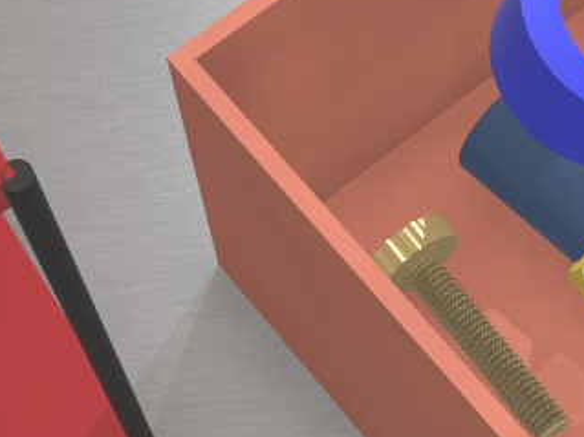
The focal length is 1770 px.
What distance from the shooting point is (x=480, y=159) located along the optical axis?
2.815 ft

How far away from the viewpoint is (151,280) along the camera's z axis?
35.51 inches

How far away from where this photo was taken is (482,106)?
927 mm

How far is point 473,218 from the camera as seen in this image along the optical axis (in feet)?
2.961

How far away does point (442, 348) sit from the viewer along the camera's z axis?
0.647 m

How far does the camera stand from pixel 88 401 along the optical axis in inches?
33.83

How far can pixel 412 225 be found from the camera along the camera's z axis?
85.1cm

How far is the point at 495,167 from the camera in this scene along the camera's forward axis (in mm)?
853
